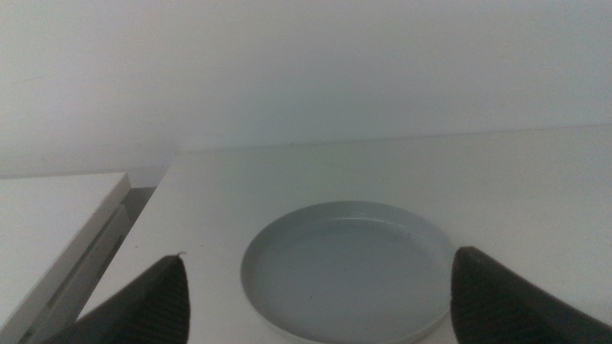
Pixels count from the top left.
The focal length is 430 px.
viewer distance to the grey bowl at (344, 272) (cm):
37.3
